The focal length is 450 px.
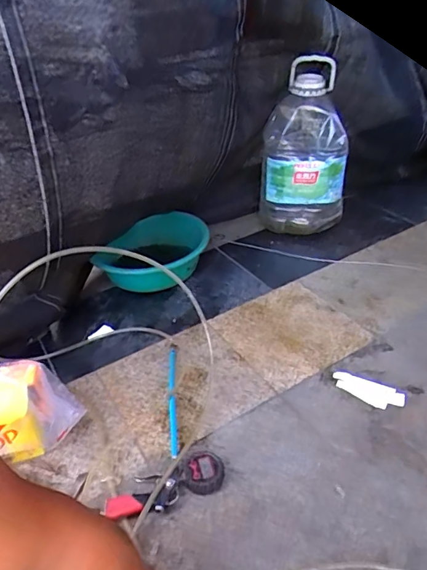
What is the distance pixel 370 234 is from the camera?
1457 millimetres

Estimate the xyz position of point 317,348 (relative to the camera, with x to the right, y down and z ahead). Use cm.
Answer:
(24.6, 14.9, 107.5)

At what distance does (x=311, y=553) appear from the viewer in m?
0.697

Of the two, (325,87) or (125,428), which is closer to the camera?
(125,428)

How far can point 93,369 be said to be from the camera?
3.483 ft

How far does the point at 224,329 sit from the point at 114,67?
5.182 feet

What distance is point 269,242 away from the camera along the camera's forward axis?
4.793ft

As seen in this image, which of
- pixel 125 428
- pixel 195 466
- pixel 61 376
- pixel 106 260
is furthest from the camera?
pixel 106 260

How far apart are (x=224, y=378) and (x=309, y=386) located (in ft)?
0.607

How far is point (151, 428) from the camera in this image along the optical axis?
0.909 m

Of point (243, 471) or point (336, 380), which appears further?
point (336, 380)

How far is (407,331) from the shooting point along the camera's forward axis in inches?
43.35

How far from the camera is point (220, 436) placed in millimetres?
883

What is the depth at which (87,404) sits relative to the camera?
0.971 m

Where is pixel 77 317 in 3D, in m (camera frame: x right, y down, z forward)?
(-0.370, 0.088, 1.237)

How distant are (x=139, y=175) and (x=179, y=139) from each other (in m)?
0.130

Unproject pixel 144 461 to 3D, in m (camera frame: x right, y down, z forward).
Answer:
(-0.129, 0.332, 0.855)

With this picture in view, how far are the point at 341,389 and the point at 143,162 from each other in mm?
638

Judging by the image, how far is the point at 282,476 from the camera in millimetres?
805

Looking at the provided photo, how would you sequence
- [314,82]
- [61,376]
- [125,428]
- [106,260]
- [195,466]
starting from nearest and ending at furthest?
[195,466] → [125,428] → [61,376] → [106,260] → [314,82]

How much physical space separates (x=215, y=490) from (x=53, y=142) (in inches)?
25.70

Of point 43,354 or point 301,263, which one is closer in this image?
point 43,354

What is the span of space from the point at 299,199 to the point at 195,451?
0.881 m
